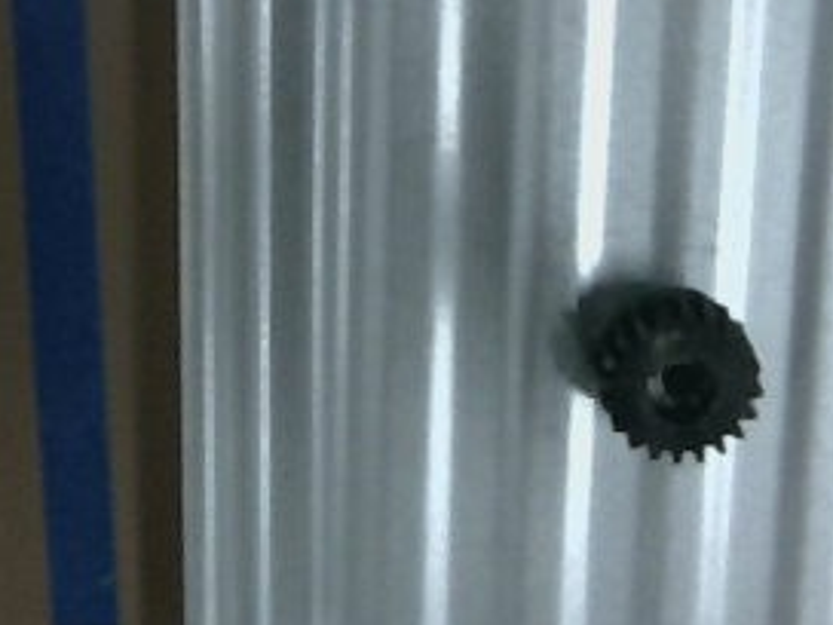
**Which way should someone move the gear so it appears centred left-to-right in the photo, with the camera unchanged?**
left

**Does the gear stay within the width that fits between gripper fingers opened to 2 inches? Answer yes or no.**
yes

